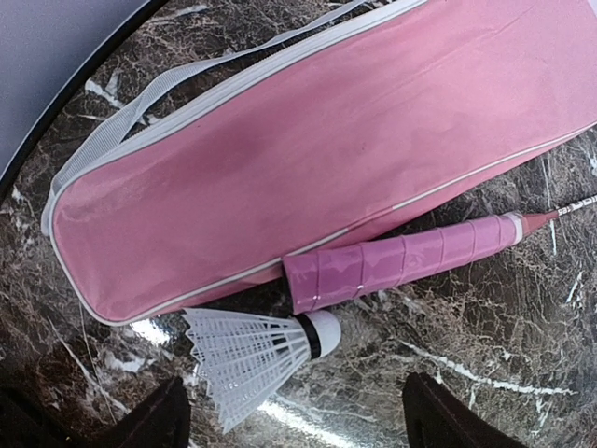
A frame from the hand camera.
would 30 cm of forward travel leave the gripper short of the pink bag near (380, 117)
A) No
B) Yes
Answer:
A
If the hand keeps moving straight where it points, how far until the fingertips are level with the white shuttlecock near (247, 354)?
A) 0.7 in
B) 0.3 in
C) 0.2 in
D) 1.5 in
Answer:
D
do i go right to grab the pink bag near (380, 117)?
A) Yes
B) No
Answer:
A
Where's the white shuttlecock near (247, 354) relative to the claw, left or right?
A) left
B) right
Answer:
A
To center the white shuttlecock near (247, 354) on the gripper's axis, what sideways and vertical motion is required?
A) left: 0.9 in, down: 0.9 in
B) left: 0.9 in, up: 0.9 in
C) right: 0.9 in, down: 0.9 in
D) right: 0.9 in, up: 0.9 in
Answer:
A
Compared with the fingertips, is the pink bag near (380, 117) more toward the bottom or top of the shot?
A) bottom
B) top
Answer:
B
